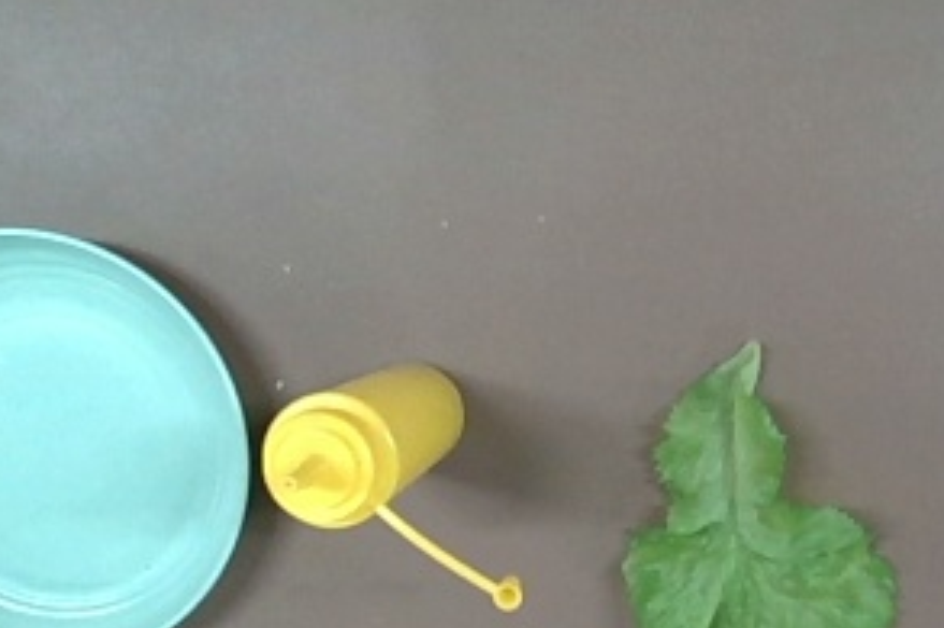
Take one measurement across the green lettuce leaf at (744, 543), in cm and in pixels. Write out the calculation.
True size: about 9.1 cm
Endpoints: (633, 610), (807, 506)
Size in pixels = sqrt((807 - 633)^2 + (610 - 506)^2) = 203 px
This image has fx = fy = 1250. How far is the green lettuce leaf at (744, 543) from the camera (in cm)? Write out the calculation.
Depth = focal length * true size / size in pixels = 1250 * 9.1 / 203 = 56.0 cm
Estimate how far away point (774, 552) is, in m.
0.559
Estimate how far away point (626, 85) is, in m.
0.539
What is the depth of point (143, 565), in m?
0.573
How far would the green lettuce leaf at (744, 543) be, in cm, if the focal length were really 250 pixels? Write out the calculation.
Depth = focal length * true size / size in pixels = 250 * 9.1 / 203 = 11.2 cm
